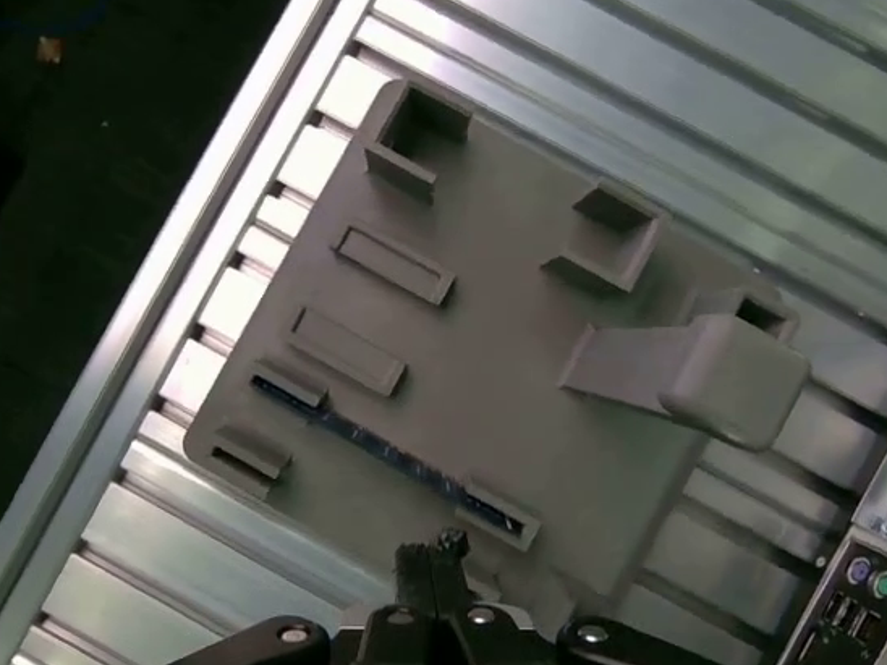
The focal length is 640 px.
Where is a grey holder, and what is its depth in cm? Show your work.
Position in the image: (716, 374)
Edges: (670, 418), (706, 314)
Size in pixels = sqrt((706 - 670)^2 + (418 - 314)^2) = 110 px
Real size ≈ 3.0 cm
Distance from the camera = focal length * real size / size in pixels = 640 * 3.0 / 110 = 17.5 cm
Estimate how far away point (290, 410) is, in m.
0.279
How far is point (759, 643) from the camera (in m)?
0.305
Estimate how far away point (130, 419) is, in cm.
31.2
